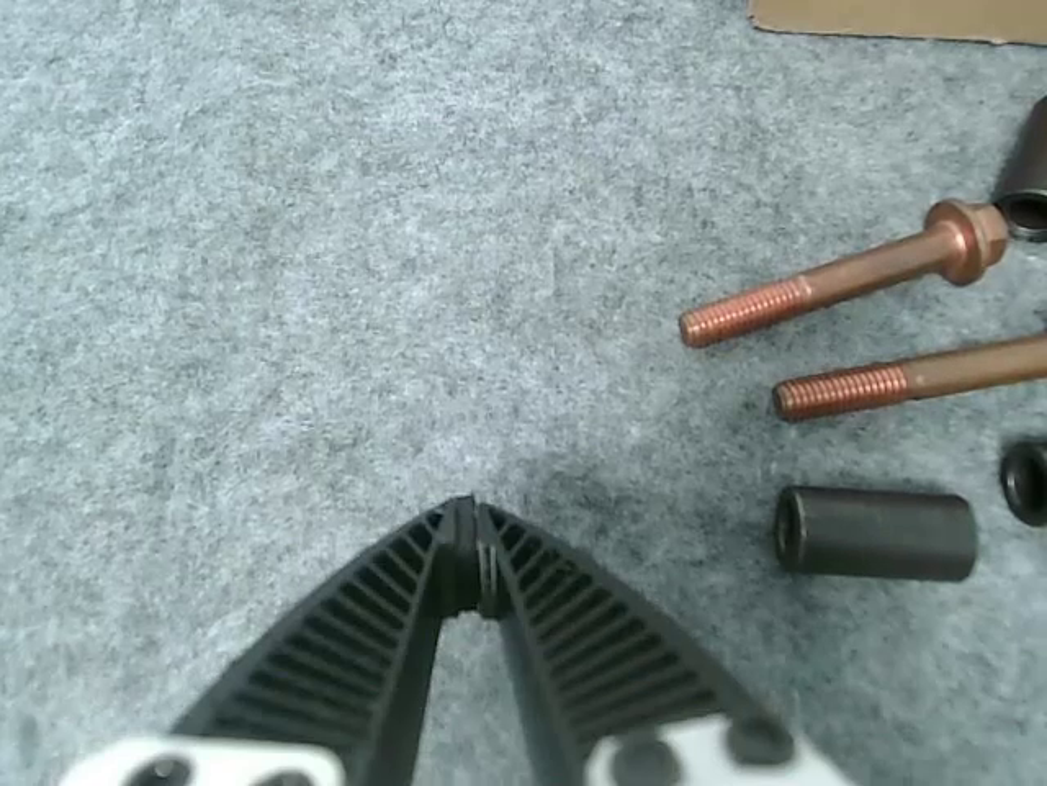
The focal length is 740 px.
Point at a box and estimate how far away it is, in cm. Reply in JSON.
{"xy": [1023, 25], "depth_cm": 19.3}
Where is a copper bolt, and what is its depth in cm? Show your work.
Pixel: (961, 241)
Opposite edges: (740, 293), (1006, 230)
Size in pixels = sqrt((1006 - 740)^2 + (293 - 230)^2) = 273 px
True size: about 5.9 cm
Depth = focal length * true size / size in pixels = 740 * 5.9 / 273 = 16.0 cm
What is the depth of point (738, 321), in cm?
17.0
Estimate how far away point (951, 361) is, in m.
0.162
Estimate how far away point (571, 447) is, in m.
0.170
